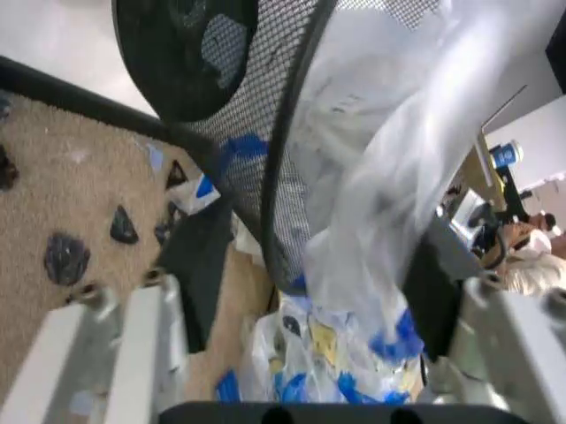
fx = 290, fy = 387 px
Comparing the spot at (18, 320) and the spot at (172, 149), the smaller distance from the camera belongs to the spot at (18, 320).
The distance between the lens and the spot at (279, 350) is 0.670 m.
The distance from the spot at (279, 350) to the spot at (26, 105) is 0.579 m.
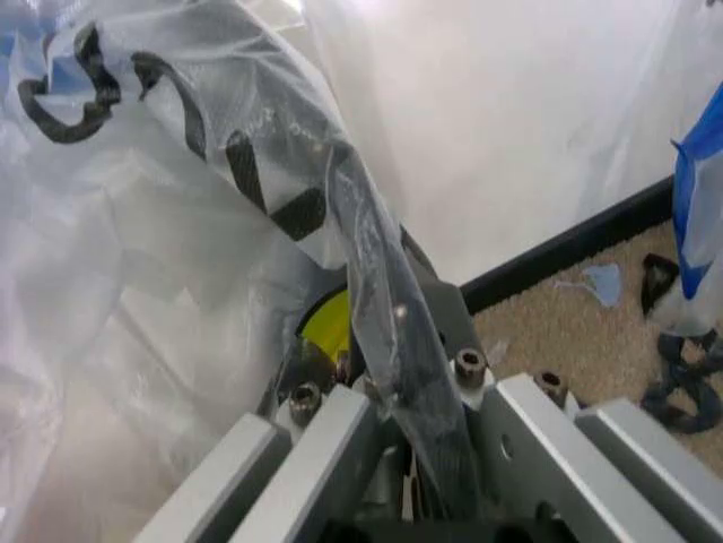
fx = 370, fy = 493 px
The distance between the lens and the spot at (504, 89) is 0.383 m.
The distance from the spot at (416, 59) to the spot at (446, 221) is 0.160 m.
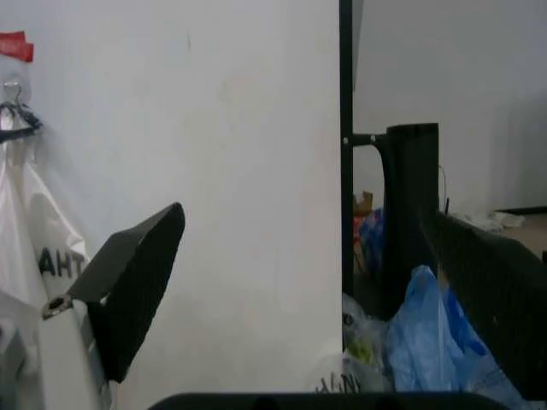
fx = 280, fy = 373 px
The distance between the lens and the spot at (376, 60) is 2.059 m.
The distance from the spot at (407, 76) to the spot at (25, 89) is 2.248 m.
